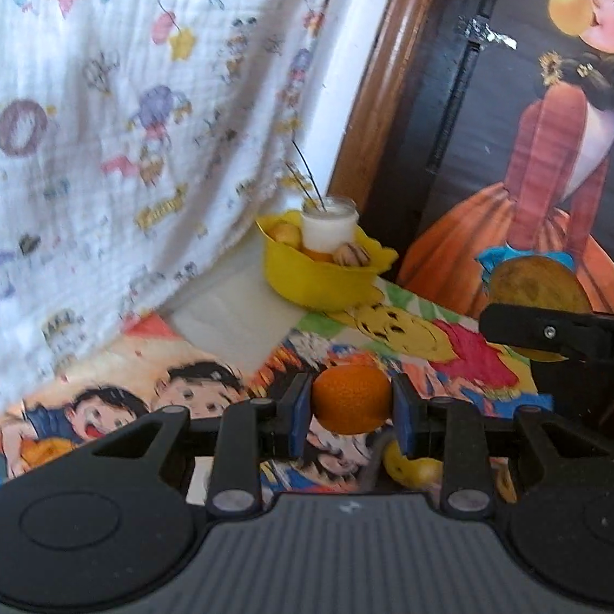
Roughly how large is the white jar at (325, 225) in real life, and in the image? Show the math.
Actual size ≈ 7.6 cm
Endpoints: (302, 225), (356, 225)
Size in the image = 356 − 302 = 54 px
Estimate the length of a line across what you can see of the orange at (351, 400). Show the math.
Actual size ≈ 2.5 cm
Endpoints: (351, 364), (351, 434)
Size in the image = 434 − 364 = 70 px
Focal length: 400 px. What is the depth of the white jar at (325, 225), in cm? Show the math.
Distance from the camera = focal length × actual size / size in the image = 400 × 7.6 / 54 = 56.3 cm
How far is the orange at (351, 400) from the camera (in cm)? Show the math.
Distance from the camera = focal length × actual size / size in the image = 400 × 2.5 / 70 = 14.3 cm
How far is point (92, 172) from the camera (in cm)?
22.6
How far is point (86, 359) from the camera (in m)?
0.328
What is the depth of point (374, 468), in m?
0.340
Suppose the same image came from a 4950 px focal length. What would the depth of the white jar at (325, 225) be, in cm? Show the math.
Distance from the camera = focal length × actual size / size in the image = 4950 × 7.6 / 54 = 696.7 cm
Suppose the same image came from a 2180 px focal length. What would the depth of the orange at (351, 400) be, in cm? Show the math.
Distance from the camera = focal length × actual size / size in the image = 2180 × 2.5 / 70 = 77.9 cm
